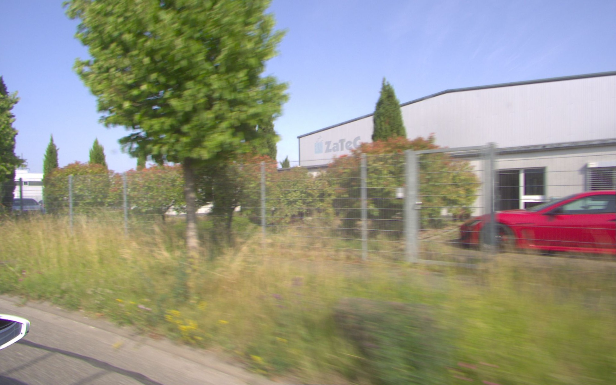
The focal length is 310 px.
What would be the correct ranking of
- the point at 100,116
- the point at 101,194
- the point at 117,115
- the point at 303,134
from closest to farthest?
the point at 117,115 → the point at 100,116 → the point at 101,194 → the point at 303,134

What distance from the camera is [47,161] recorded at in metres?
22.3

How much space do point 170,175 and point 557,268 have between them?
10.2 meters

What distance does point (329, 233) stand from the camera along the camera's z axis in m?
7.79

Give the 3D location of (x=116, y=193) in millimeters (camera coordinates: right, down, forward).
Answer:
(-6044, -134, 9924)

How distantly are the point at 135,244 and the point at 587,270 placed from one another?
7397 millimetres

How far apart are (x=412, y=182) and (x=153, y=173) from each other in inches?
309

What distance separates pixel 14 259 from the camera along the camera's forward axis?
568 centimetres

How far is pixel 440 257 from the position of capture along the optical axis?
21.5 feet

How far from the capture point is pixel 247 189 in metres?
7.90

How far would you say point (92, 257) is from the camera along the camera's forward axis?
5.69 meters

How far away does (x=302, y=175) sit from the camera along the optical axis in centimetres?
1829

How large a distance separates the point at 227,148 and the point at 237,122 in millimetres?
334

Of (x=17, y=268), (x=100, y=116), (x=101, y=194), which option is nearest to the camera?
(x=100, y=116)

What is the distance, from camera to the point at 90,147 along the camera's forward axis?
24711 mm

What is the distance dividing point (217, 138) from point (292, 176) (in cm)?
1300

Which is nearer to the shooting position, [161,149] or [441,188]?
[161,149]

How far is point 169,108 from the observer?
3834 millimetres

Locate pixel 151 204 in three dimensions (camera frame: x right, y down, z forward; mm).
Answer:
(-4867, 191, 9761)

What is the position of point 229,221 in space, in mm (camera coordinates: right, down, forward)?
(-2285, 637, 9181)

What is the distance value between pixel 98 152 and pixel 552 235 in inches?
1121

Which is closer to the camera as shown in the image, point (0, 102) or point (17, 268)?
point (17, 268)

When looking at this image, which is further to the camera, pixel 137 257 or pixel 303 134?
pixel 303 134
